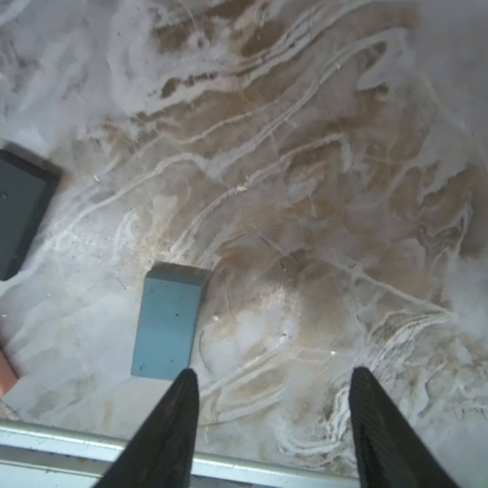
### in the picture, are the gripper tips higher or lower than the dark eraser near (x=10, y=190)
Lower

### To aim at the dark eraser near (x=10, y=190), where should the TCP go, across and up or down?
Left 0.104 m, up 0.039 m

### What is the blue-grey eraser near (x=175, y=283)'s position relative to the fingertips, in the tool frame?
Left 0.044 m, up 0.000 m, forward 0.044 m

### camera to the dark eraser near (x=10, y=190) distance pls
About 0.121 m

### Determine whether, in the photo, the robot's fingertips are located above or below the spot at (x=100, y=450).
Above

